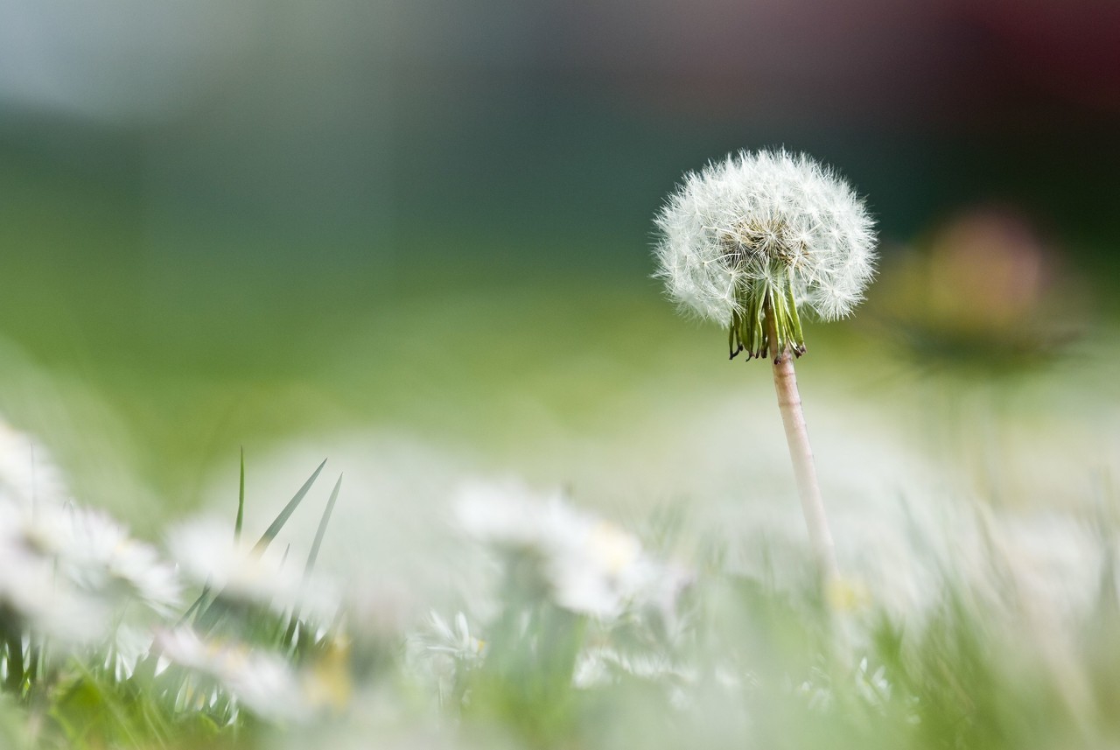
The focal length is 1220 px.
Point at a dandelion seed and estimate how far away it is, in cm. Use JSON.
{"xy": [768, 276], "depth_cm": 22.2}
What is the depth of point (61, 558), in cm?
19.9
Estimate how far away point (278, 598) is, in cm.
21.1
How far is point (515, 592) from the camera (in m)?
0.194
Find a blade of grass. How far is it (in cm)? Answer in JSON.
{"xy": [314, 553], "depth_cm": 21.5}
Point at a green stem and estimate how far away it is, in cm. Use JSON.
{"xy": [802, 457], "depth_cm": 20.0}
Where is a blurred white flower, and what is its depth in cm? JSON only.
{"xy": [563, 549], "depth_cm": 18.9}
